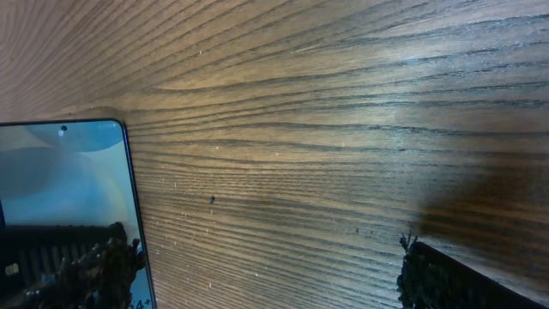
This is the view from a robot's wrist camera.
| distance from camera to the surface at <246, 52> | 14 centimetres |
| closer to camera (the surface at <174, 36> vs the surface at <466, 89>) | The surface at <466, 89> |
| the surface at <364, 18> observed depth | 11 centimetres |
